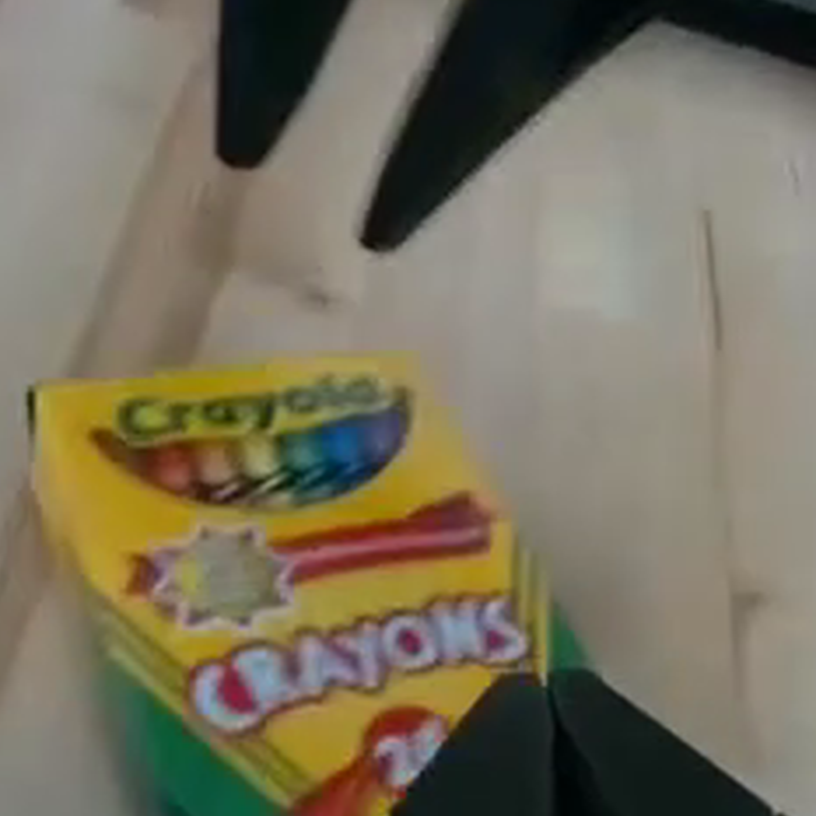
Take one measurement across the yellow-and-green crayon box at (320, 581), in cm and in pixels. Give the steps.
Actual size ~ 7.0 cm
Edge pixels: (102, 660), (501, 516)
Apparent size = sqrt((501 - 102)**2 + (660 - 516)**2) = 424 px
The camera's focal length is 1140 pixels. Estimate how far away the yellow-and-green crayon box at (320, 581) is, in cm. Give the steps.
Distance from the camera = focal length * actual size / apparent size = 1140 * 7.0 / 424 = 18.8 cm
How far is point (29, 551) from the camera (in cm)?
20.2
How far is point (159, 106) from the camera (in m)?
0.301
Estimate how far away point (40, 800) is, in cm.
17.3
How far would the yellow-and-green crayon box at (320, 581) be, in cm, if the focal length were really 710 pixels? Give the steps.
Distance from the camera = focal length * actual size / apparent size = 710 * 7.0 / 424 = 11.7 cm
